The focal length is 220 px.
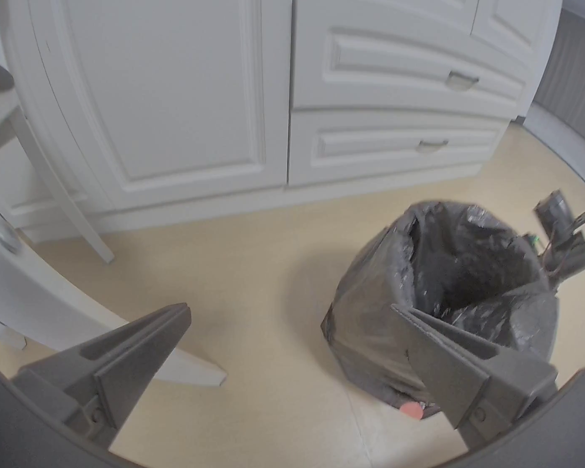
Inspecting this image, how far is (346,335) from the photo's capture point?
0.237 m

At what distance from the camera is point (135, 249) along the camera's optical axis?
44.8cm

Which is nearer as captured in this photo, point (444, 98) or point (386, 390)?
point (386, 390)

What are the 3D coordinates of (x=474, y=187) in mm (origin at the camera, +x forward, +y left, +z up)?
(658, -685, 152)

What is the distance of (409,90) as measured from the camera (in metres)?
0.346

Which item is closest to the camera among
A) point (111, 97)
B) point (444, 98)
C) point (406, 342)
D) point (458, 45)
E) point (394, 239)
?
point (406, 342)

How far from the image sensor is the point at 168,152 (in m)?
0.343

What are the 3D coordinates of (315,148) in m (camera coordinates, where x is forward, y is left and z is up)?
(0.424, -0.048, 0.174)

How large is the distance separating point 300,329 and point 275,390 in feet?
0.371

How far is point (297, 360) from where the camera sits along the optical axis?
349 mm

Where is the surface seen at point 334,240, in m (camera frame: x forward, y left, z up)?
(0.502, -0.096, -0.016)

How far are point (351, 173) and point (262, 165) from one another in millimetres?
219

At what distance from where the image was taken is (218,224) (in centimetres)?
51.1

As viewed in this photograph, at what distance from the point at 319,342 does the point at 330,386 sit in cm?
7.8

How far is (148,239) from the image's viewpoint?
0.469 m

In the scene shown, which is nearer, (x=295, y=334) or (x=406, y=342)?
(x=406, y=342)

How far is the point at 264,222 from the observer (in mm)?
522

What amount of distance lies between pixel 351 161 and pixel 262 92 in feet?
0.845

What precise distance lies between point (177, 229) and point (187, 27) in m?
0.425

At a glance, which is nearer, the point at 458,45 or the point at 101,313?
the point at 101,313

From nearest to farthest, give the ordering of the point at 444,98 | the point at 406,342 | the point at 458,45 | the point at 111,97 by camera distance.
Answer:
the point at 406,342 → the point at 111,97 → the point at 458,45 → the point at 444,98

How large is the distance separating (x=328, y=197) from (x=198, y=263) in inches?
14.30

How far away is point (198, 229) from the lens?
49.8cm
